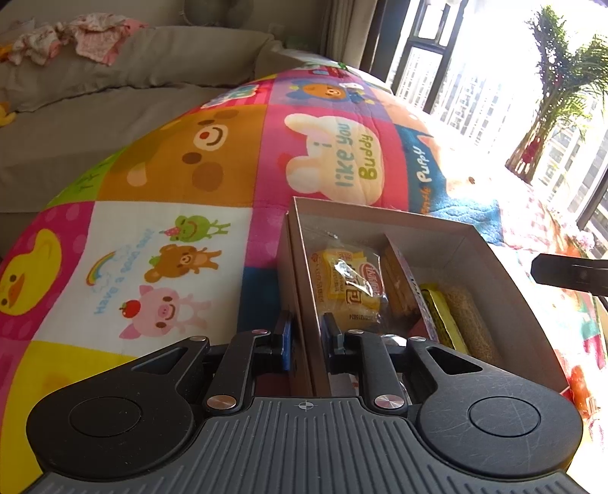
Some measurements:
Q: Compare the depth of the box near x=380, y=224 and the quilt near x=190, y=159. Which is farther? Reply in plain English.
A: From the camera's viewpoint, the farther of the box near x=380, y=224 and the quilt near x=190, y=159 is the quilt.
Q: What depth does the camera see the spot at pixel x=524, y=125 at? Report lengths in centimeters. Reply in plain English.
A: The depth of the spot at pixel x=524, y=125 is 156.7 centimeters.
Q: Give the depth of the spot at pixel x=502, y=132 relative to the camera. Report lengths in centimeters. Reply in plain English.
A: The range from the camera to the spot at pixel x=502, y=132 is 185.2 centimeters.
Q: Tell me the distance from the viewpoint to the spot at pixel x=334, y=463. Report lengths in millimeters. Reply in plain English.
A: Looking through the camera, the spot at pixel x=334, y=463 is about 42 millimeters away.
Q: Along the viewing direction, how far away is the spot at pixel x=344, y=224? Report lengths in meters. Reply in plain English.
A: From the viewpoint of this photo, the spot at pixel x=344, y=224 is 0.231 meters away.
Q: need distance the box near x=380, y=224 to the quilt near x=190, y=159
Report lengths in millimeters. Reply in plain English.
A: The vector from the box near x=380, y=224 to the quilt near x=190, y=159 has a length of 229 millimeters.
